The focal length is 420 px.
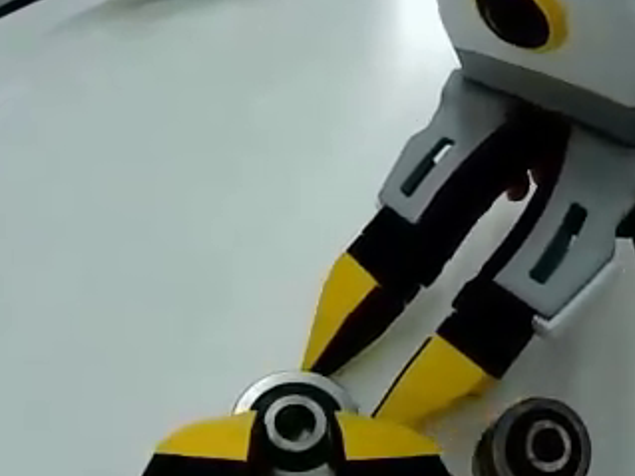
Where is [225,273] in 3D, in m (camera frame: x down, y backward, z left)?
(0.017, -0.195, 0.043)

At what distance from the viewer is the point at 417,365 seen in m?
0.123

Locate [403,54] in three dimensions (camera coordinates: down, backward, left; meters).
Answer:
(-0.189, -0.401, -0.089)

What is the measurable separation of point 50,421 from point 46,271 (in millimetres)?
87

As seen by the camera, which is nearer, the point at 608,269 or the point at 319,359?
the point at 608,269

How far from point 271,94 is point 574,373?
28.9cm

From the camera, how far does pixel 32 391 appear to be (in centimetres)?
14.4

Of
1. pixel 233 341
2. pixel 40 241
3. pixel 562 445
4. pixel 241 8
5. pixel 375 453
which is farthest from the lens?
pixel 241 8

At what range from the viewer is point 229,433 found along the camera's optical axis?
0.318ft

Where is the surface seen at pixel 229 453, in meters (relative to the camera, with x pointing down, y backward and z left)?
(0.049, -0.086, 0.020)

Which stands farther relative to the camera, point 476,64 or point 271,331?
point 271,331

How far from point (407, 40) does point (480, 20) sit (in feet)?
1.227

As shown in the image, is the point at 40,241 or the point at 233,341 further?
the point at 40,241

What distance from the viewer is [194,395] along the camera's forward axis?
15.1 centimetres

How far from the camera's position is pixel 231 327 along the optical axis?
0.173m

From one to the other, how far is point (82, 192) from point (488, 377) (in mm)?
246

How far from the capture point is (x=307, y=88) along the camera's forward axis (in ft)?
1.098

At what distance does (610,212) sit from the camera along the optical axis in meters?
0.102

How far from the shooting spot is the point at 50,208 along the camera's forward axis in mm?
227

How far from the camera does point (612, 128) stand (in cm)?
10.2

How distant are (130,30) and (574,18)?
0.572 m

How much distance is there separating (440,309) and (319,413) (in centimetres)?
8.1

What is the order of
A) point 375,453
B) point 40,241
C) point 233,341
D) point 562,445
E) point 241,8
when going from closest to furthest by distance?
point 375,453 < point 562,445 < point 233,341 < point 40,241 < point 241,8
